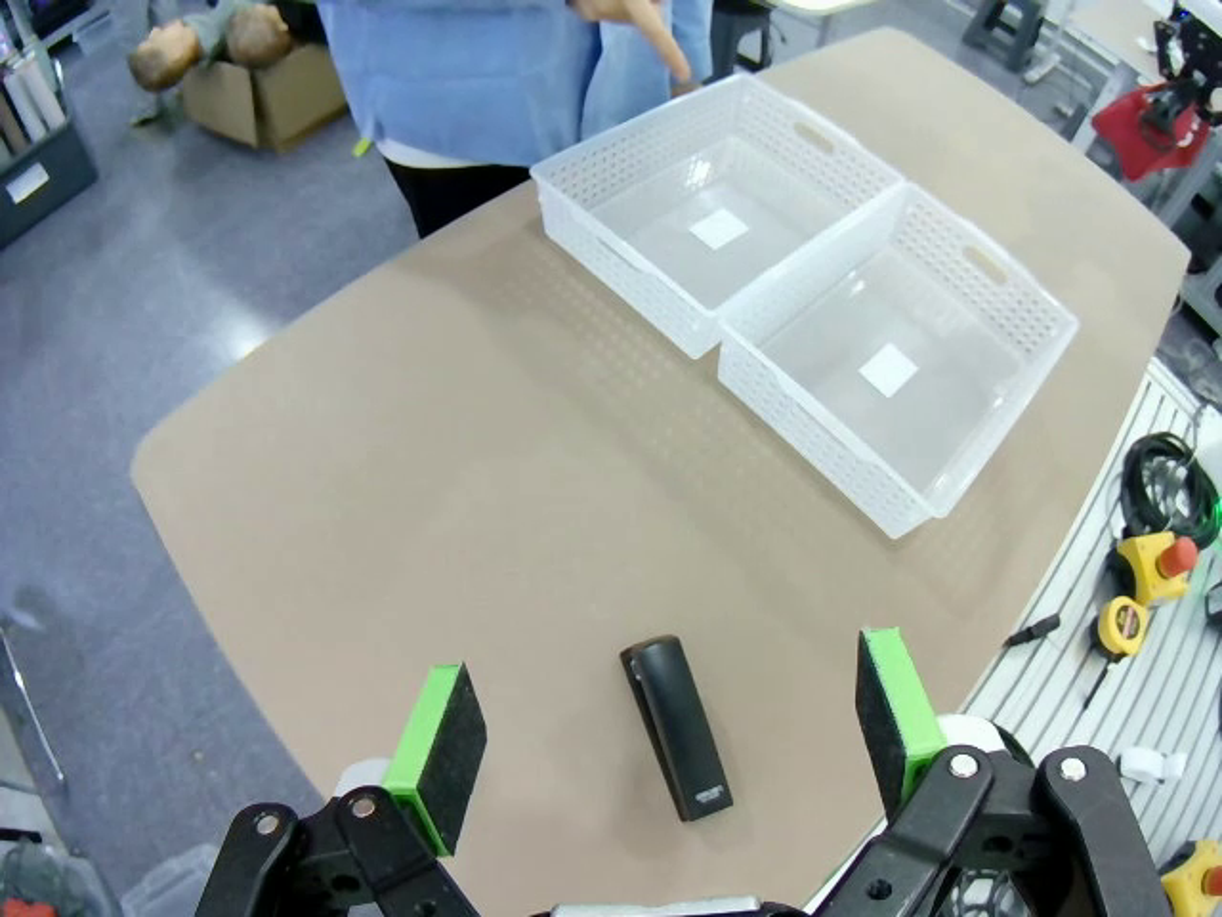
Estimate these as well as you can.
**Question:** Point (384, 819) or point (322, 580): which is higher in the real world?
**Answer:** point (384, 819)

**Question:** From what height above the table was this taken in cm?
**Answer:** 45.7 cm

